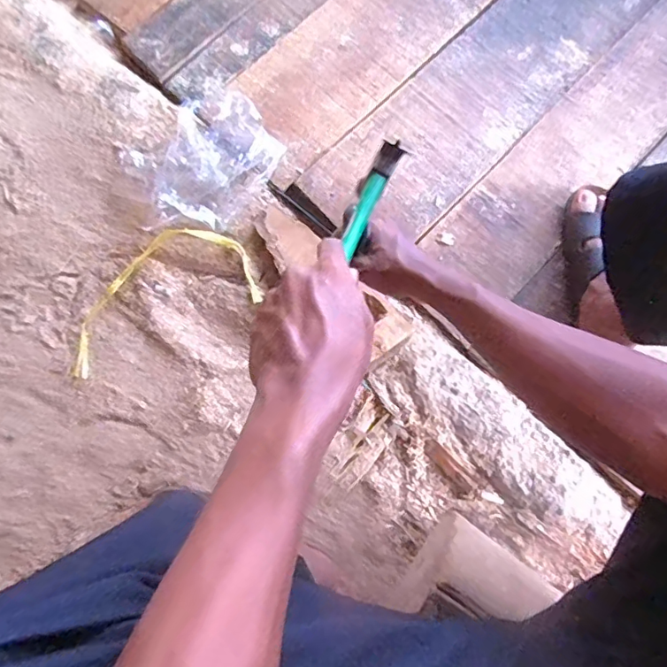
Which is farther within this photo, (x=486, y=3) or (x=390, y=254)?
(x=486, y=3)

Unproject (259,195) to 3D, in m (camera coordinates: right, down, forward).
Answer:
(-0.106, -0.199, 0.759)

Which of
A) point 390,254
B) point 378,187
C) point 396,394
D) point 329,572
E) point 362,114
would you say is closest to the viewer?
point 378,187

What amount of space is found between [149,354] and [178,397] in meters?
0.074

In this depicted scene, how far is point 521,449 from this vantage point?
0.682 m

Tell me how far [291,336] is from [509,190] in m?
0.558

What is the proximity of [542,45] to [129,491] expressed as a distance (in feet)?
2.922

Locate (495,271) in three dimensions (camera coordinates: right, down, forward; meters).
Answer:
(0.227, -0.087, 0.739)

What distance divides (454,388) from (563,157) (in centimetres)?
38.1

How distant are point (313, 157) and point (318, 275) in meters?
0.487

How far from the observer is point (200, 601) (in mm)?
218

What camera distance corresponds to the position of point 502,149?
0.776 meters

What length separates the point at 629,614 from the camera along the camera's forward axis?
1.231ft

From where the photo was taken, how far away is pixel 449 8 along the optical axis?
32.53 inches

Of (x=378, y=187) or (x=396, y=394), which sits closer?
(x=378, y=187)

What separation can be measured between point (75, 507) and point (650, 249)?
721 mm

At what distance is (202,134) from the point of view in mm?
759

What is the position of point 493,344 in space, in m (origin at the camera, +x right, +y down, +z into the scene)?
(0.130, 0.009, 0.430)

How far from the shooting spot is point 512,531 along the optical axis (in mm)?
663

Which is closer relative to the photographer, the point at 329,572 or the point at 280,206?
the point at 329,572

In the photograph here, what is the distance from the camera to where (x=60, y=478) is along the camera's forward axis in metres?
0.700

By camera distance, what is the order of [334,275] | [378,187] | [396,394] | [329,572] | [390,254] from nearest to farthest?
[334,275], [378,187], [390,254], [329,572], [396,394]

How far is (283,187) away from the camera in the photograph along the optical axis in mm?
762
